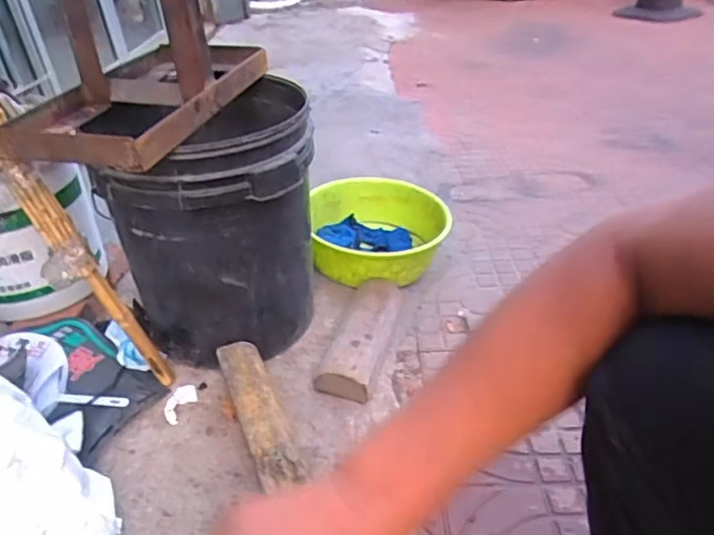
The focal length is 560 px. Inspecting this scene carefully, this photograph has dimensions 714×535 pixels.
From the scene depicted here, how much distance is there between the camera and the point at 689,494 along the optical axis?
0.282 meters

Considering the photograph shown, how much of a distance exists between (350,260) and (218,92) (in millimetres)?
426

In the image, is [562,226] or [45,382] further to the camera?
[562,226]

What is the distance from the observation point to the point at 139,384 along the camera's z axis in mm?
939

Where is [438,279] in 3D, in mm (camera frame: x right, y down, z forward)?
(187, 26, 1293)

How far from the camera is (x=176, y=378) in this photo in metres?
0.982

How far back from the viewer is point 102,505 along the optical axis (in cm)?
72.2

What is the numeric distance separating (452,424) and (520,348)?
65 millimetres

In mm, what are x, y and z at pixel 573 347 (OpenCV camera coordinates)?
(132, 49, 345)

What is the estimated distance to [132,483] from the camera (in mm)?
807

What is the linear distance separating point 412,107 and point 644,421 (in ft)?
7.478

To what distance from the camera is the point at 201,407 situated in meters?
0.925

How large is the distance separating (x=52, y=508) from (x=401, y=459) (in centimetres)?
50.8

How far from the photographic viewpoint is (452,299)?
1.251m

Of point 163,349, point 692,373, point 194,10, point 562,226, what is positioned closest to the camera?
point 692,373

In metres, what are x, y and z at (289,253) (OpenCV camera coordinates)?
(-0.113, -0.023, 0.941)

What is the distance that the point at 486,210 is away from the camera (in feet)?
5.252

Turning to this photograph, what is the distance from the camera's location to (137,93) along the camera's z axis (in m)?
0.851

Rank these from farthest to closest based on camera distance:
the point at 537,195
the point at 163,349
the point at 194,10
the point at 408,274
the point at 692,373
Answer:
the point at 537,195, the point at 408,274, the point at 163,349, the point at 194,10, the point at 692,373

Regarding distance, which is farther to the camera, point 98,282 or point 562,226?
point 562,226

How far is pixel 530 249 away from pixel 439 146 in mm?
765

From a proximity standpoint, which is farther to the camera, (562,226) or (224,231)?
(562,226)

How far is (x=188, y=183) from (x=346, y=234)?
1.979 feet
